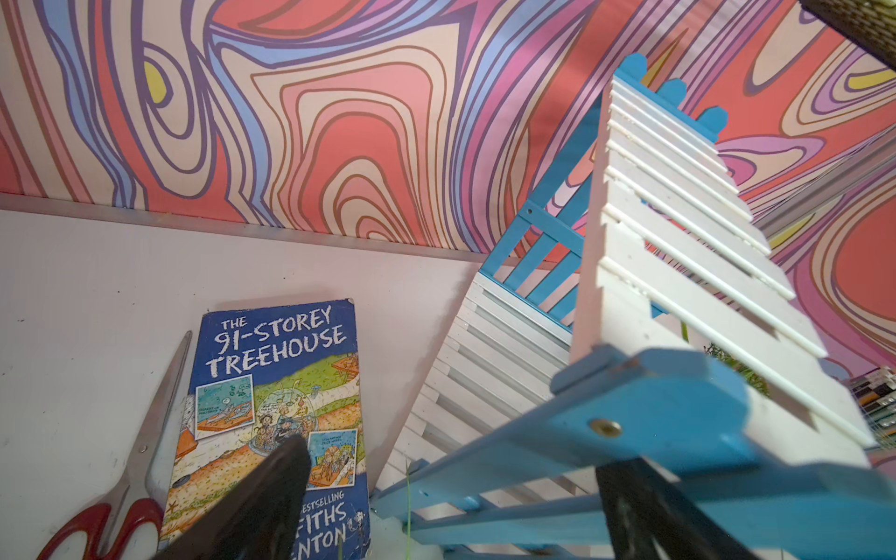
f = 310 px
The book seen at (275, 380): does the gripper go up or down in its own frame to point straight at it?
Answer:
Down
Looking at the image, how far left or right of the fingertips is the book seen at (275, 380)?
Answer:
Left by 149mm
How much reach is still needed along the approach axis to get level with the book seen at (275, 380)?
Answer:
~140mm
